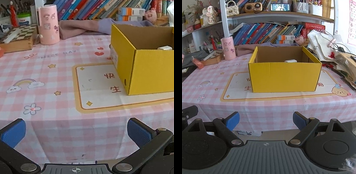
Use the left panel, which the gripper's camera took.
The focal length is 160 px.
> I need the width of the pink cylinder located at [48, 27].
approx. 8.2 cm
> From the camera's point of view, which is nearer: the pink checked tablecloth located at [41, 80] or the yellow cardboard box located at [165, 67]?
the yellow cardboard box
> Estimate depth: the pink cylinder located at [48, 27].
approx. 62.6 cm
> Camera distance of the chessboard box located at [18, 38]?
approx. 62.5 cm
